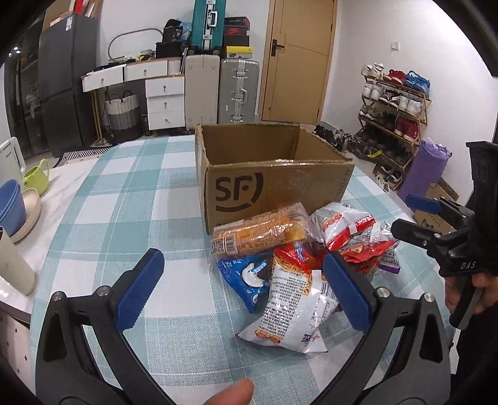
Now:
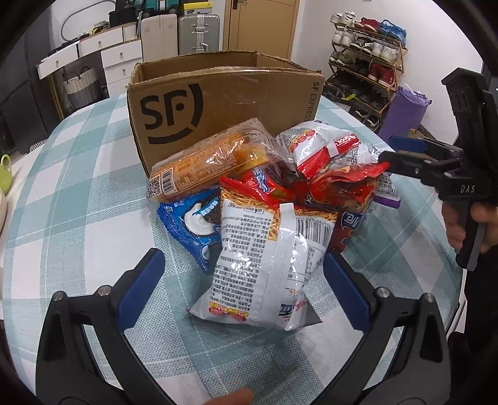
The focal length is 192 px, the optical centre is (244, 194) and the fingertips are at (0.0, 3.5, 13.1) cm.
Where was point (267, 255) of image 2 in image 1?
[301, 304]
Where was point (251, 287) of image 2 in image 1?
[288, 322]
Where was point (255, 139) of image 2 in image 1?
[299, 224]
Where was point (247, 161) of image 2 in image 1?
[292, 239]
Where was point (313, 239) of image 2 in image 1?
[331, 296]
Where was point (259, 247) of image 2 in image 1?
[296, 298]
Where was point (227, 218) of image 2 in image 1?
[277, 277]
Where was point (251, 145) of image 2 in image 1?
[296, 228]
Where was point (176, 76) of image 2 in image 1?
[247, 165]
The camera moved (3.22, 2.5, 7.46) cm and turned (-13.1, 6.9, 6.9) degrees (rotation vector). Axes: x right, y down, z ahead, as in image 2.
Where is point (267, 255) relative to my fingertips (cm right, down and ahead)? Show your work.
Same point in image 1: (301, 304)
Lens distortion: too large to triangulate
Depth by eye ≈ 11.8 cm
Right of the camera ≈ 1.5 cm
Down from the camera ≈ 3.9 cm
Offset = (right, down, depth) − fingertips = (1.5, 3.9, 11.8) − (0.0, 3.5, 13.1) = (1.5, 0.4, -1.3) cm
Between the fingers? yes
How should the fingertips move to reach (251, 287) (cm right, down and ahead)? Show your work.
Same point in image 1: (288, 322)
Lens distortion: too large to triangulate
Depth by eye ≈ 11.1 cm
Right of the camera ≈ 0.4 cm
Down from the camera ≈ 5.9 cm
Offset = (right, down, depth) − fingertips = (0.4, 5.9, 11.1) − (0.0, 3.5, 13.1) = (0.4, 2.4, -2.0) cm
Between the fingers? no
